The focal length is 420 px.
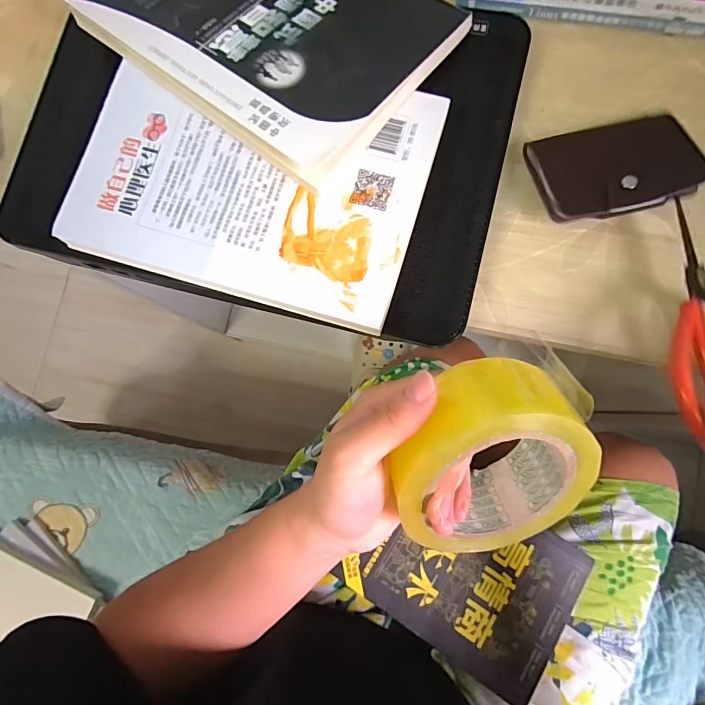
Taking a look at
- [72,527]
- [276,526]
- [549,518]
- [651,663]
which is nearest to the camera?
[549,518]

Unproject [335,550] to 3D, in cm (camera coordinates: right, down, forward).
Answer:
(-1.0, 11.8, 25.1)

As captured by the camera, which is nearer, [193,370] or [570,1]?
[570,1]

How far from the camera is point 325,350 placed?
0.966 m

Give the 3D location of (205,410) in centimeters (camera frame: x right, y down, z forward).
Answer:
(-45.6, 18.0, 130.7)

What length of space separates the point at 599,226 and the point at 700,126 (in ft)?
0.362

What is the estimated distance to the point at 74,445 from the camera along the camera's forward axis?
59.3 cm

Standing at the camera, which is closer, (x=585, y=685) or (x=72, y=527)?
(x=585, y=685)

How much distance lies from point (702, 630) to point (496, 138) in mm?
571

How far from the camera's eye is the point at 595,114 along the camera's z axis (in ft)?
1.068

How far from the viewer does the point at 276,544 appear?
25.4 centimetres

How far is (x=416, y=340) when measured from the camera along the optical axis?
289 millimetres

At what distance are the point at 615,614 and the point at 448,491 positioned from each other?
31.9cm

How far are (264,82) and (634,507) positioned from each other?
1.619ft

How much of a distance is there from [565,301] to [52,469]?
25.42 inches

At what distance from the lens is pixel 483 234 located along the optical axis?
0.291 m

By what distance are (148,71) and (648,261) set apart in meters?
0.387

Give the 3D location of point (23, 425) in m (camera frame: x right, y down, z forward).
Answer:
(-0.514, 0.114, 0.658)

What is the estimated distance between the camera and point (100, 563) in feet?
1.782

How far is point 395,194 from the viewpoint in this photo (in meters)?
0.281

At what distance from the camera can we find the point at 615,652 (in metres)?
0.384

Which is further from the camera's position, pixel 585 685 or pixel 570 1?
pixel 585 685

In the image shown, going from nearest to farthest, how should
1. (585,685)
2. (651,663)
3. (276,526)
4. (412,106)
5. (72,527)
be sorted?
(276,526) < (412,106) < (585,685) < (651,663) < (72,527)
